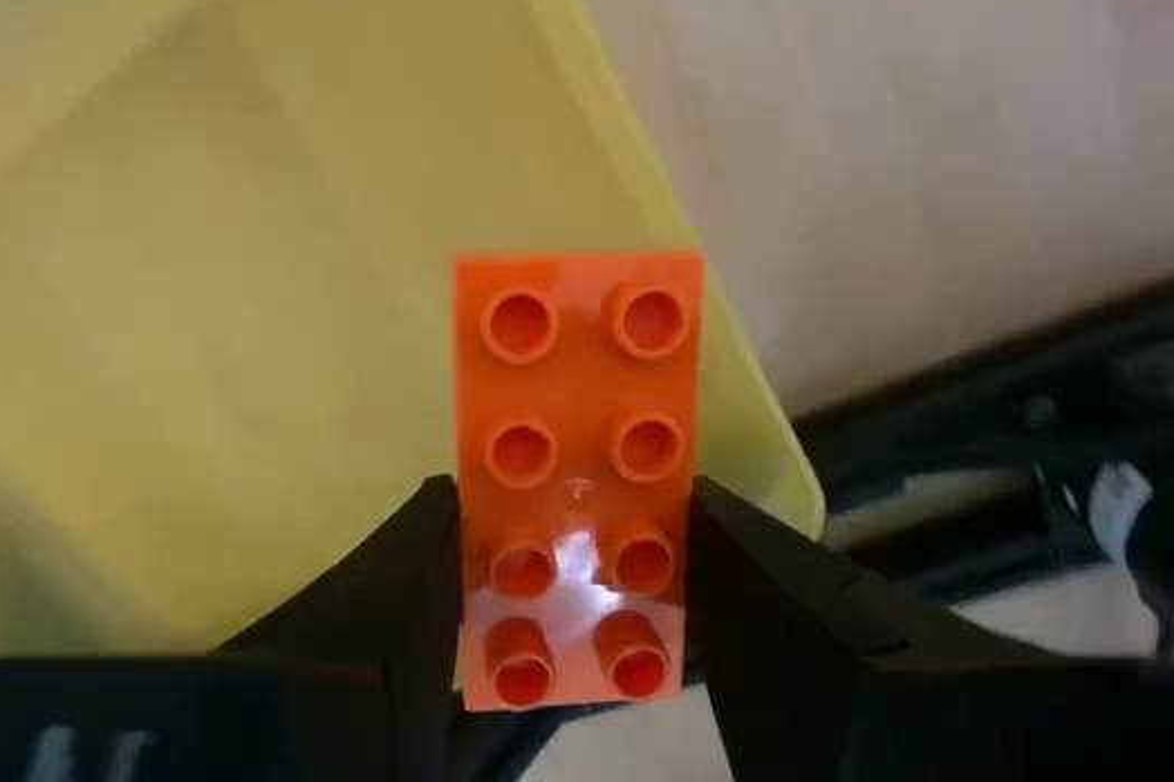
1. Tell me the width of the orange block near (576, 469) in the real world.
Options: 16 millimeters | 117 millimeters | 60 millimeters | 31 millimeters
31 millimeters
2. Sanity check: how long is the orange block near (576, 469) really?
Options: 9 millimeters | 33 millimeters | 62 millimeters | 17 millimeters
62 millimeters
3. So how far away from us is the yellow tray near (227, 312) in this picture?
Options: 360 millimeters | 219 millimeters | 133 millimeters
219 millimeters
